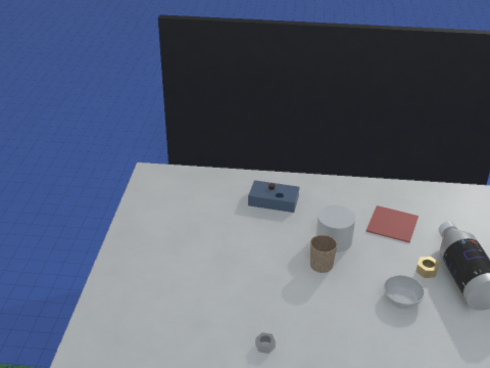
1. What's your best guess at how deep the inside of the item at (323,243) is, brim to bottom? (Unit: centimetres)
Roughly 4.4 cm.
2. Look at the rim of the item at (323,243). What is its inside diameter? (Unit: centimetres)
Roughly 4.1 cm.
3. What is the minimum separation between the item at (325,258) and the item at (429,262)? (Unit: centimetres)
Roughly 13.5 cm.
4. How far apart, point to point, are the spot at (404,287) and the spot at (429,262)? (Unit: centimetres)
Roughly 7.1 cm.
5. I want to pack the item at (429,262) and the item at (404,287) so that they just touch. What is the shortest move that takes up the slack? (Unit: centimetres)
Roughly 3.2 cm.
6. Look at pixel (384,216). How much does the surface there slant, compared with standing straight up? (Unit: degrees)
Roughly 90 degrees.
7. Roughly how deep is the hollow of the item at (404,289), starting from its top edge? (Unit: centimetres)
Roughly 1.7 cm.
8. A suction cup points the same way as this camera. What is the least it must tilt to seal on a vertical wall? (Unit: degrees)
Roughly 36 degrees.
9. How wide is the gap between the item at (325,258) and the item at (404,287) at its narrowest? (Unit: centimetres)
Roughly 9.0 cm.
